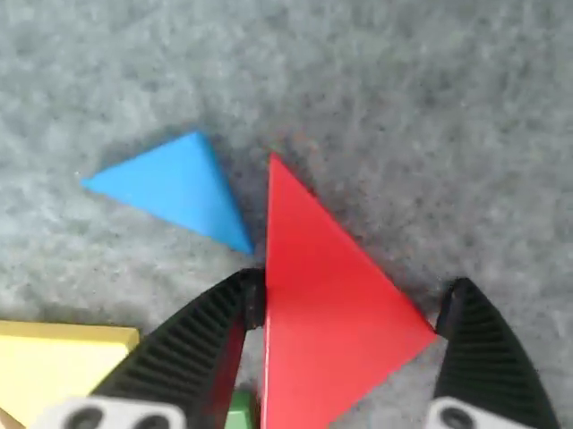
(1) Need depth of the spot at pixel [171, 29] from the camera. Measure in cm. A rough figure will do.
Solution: 10 cm
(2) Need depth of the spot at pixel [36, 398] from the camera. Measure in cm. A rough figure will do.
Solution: 13 cm
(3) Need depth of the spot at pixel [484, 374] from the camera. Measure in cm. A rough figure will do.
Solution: 8 cm
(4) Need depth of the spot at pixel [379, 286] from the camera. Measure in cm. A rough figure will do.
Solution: 11 cm
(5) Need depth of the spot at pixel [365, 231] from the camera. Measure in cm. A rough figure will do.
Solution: 11 cm
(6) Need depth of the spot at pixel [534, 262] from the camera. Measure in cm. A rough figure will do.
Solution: 11 cm
